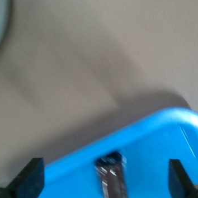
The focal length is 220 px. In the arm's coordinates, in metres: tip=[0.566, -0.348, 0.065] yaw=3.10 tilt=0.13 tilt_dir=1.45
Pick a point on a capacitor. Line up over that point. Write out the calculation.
Capacitor: at (113, 190)
Going straight down, the gripper lands at: (109, 141)
Error right in the picture ~ 0.002 m
Error up in the picture ~ -0.055 m
Picture right, in the arm's axes = (cos(yaw), sin(yaw)) = (cos(3.10), sin(3.10)) = (-0.999, 0.042)
Picture up, in the arm's axes = (-sin(yaw), cos(yaw)) = (-0.042, -0.999)
Move = error right * picture right + error up * picture up = 0.002 * (-0.999, 0.042) + (-0.055) * (-0.042, -0.999) = (0.000, 0.055) m
New position = tip + move = (0.566, -0.348) + (0.000, 0.055) = (0.566, -0.293) m
Distance to move = sqrt(0.000**2 + 0.055**2) = 0.055 m
Lined up already (within 0.02 m)? 0.055 >= 0.02, so no
